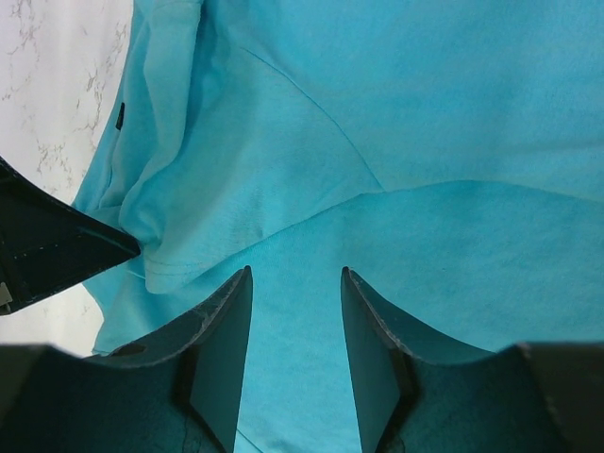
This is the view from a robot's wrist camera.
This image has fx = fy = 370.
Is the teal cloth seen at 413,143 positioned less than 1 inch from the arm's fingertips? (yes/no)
no

